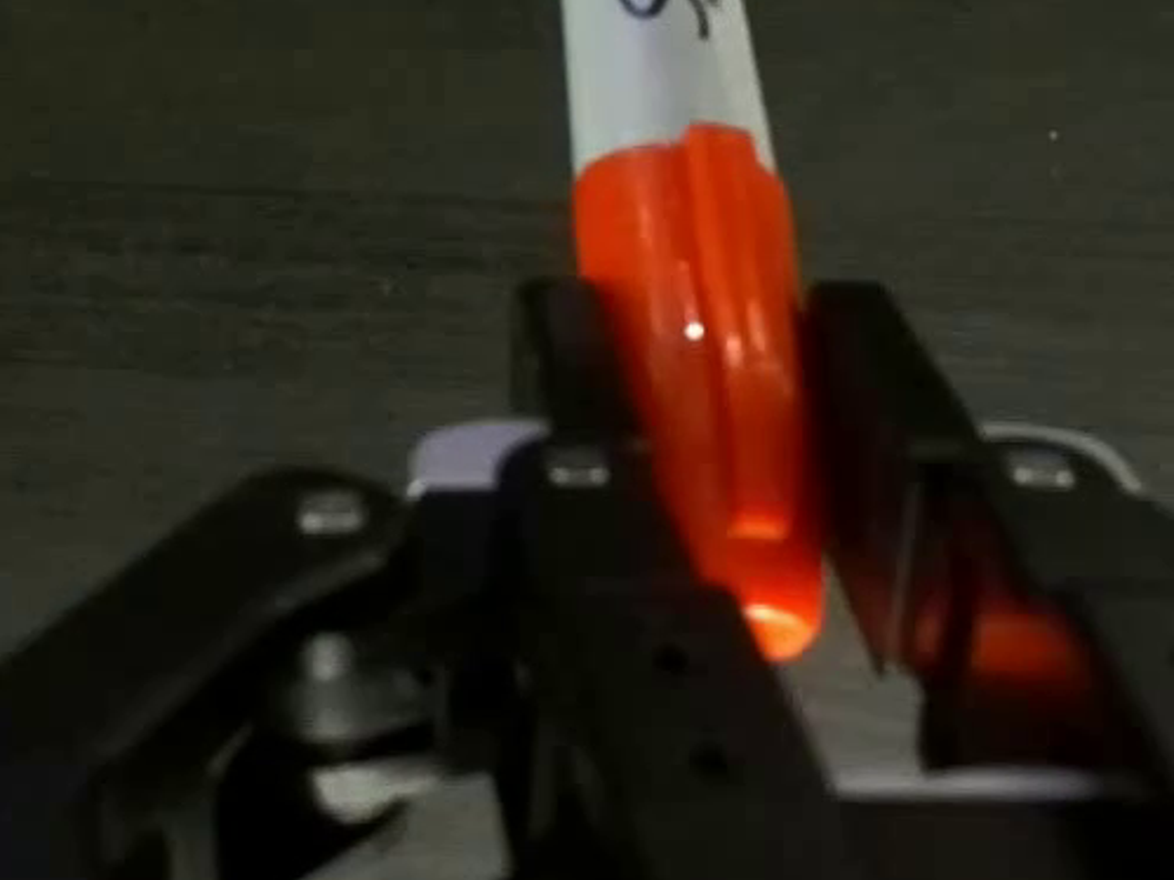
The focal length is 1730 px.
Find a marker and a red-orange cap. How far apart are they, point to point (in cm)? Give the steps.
Marker: pixel (671, 102), depth: about 17.8 cm
Red-orange cap: pixel (657, 243), depth: about 16.8 cm
Gap across the image: about 1.5 cm
Depth gap = 17.8 - 16.8 = 1.0 cm
Total distance = sqrt(gap across the image^2 + depth gap^2) = sqrt(1.5^2 + 1.0^2) = 1.8 cm
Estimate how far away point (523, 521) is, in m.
0.12
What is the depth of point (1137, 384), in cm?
26.2
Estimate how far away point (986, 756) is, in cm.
12.3
